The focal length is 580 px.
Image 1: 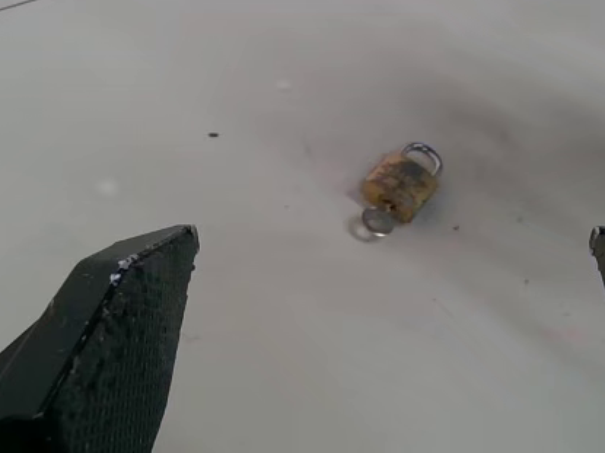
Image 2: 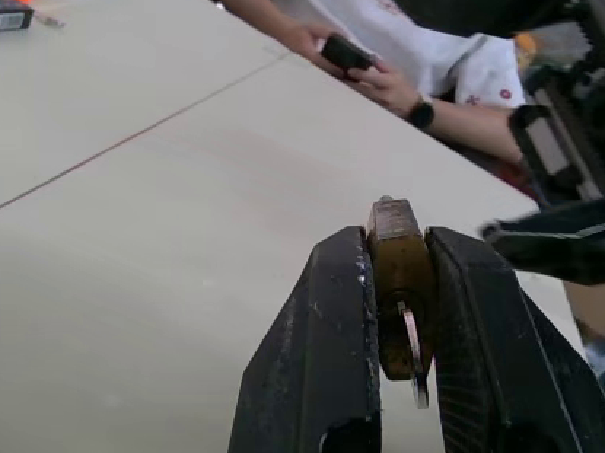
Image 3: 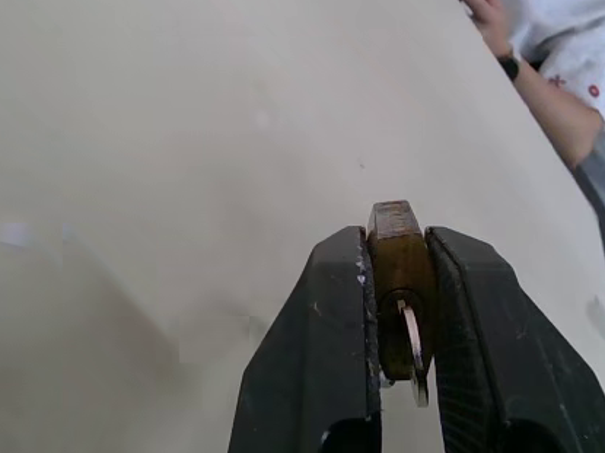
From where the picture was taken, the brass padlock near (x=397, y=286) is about 0.09 m away.
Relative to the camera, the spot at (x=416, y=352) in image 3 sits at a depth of 0.09 m.
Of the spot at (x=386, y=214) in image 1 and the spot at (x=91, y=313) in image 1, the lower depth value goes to the spot at (x=91, y=313) in image 1.
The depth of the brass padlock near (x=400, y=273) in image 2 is 0.09 m.
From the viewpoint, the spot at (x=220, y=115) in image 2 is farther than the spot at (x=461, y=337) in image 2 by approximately 0.41 m.
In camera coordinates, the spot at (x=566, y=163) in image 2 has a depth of 0.17 m.
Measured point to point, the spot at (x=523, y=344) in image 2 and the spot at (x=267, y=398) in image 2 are 0.03 m apart.
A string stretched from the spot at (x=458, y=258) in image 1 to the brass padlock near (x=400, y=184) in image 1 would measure 0.04 m.
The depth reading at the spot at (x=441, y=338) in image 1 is 0.19 m.
